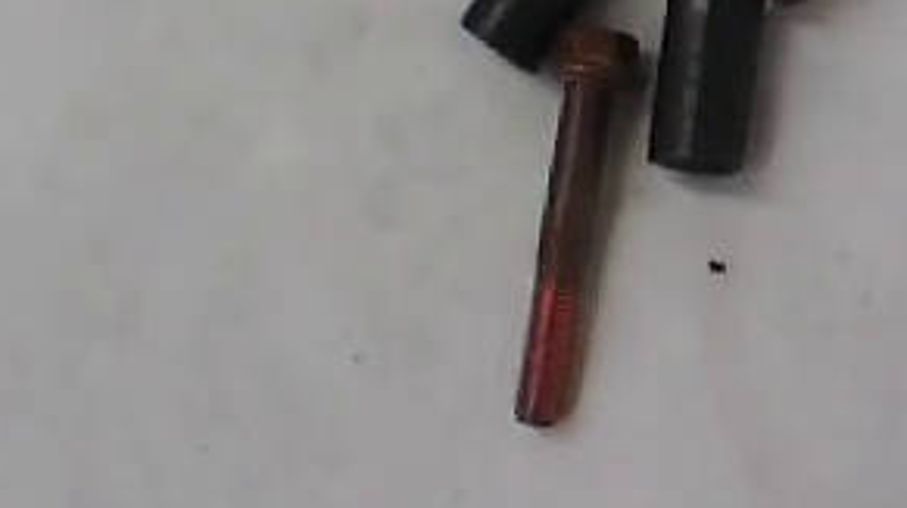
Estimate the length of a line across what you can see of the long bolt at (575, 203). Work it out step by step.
Physical size ≈ 7.3 cm
Endpoints: (539, 424), (604, 30)
Size in pixels = √((604 − 539)² + (424 − 30)²) = 399 px
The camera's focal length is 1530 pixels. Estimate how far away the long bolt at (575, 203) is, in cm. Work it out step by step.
Distance = focal length × physical size ÷ size in pixels = 1530 × 7.3 ÷ 399 = 28.0 cm
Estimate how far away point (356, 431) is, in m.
0.300
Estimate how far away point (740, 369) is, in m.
0.278
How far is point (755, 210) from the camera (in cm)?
28.1
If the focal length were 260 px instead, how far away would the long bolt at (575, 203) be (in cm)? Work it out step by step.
Distance = focal length × physical size ÷ size in pixels = 260 × 7.3 ÷ 399 = 4.8 cm
